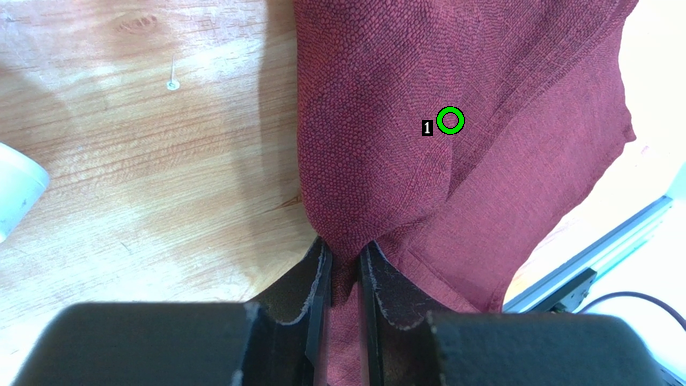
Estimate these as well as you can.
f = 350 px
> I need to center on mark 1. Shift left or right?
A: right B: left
A
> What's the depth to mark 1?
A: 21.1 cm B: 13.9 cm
B
